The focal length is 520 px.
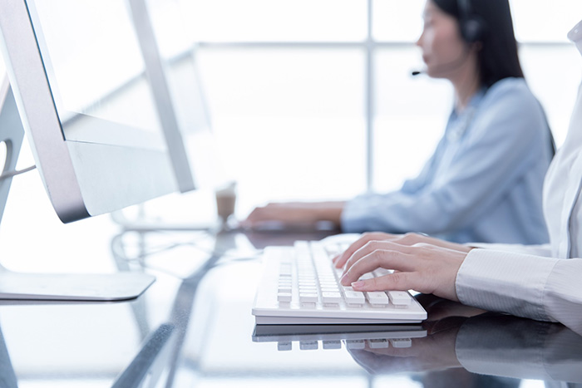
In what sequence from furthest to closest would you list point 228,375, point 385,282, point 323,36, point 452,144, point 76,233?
point 323,36, point 452,144, point 76,233, point 385,282, point 228,375

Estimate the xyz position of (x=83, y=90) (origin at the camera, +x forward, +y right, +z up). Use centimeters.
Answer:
(58, -23, 12)

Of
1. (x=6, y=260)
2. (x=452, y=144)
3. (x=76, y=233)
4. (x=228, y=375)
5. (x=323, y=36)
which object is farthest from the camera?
(x=323, y=36)

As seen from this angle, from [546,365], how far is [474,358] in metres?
0.05

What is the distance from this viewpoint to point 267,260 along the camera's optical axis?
71 cm

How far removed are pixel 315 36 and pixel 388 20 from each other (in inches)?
17.9

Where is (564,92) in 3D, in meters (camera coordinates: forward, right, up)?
(3.37, 1.77, 0.66)

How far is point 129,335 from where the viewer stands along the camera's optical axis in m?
0.48

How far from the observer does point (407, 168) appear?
138 inches

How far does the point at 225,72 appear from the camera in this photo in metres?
3.43

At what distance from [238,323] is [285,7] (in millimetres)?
3070

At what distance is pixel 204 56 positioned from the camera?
11.0 feet

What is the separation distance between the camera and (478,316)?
549 mm

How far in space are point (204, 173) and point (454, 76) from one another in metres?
0.83

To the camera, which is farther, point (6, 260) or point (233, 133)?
point (233, 133)

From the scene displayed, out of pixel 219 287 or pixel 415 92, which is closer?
pixel 219 287

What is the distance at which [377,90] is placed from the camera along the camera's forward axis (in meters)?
3.19

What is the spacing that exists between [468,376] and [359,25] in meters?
3.07

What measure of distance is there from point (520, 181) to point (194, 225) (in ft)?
2.71

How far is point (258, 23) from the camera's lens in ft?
10.7

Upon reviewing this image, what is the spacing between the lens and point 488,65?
4.76ft

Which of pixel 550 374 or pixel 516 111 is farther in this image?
pixel 516 111

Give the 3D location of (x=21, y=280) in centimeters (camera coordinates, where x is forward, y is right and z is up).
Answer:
(64, -33, -11)
